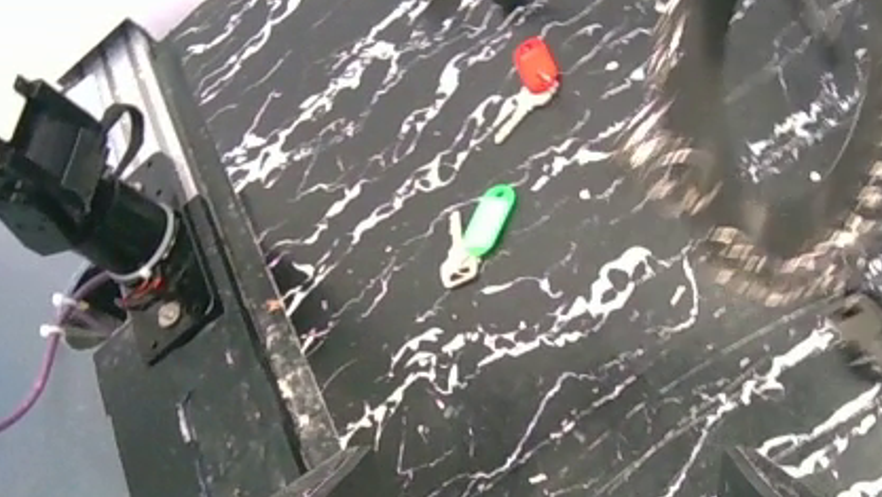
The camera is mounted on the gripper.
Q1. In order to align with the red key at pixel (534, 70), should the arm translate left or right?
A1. Left.

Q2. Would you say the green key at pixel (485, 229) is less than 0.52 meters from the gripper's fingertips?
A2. Yep.

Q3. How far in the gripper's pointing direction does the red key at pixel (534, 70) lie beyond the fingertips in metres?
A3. 0.392 meters.

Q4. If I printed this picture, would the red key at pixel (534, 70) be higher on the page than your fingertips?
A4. Yep.

